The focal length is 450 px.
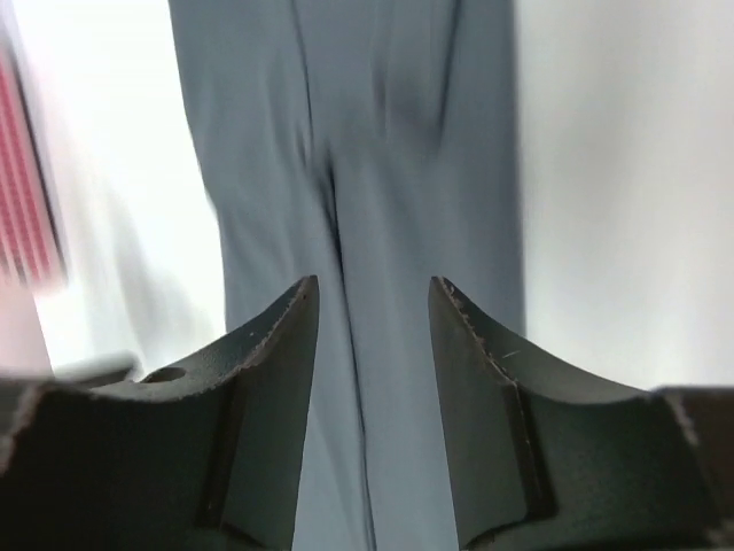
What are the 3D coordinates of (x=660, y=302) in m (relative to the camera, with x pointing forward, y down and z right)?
(0.202, 0.016, 0.133)

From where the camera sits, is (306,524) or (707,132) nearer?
(707,132)

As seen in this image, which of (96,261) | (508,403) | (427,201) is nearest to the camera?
(508,403)

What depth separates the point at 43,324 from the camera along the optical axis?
1.697 feet

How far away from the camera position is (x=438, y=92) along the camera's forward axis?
0.24 m

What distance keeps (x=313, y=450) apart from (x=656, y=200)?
28.5 centimetres

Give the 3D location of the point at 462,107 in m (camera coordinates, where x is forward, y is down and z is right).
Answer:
(0.240, -0.089, 0.047)

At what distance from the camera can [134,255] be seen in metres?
0.45

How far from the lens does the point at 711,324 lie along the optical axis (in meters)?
0.19

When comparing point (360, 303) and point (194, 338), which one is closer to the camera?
point (360, 303)

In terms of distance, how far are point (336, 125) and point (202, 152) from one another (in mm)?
147

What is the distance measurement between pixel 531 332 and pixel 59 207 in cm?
56.5

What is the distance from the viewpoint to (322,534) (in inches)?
13.58

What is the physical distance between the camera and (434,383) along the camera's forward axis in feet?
0.87

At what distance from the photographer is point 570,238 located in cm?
22.2

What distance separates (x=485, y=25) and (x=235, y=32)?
19.9cm

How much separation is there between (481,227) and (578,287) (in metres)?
0.06

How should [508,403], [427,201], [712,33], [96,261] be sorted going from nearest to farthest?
[508,403]
[712,33]
[427,201]
[96,261]

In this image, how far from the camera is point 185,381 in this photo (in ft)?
0.22

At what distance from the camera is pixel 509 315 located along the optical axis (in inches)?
9.30

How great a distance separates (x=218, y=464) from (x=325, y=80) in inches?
10.71

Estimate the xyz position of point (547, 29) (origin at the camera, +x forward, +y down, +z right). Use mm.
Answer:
(218, -121, 85)

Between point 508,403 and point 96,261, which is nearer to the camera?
point 508,403
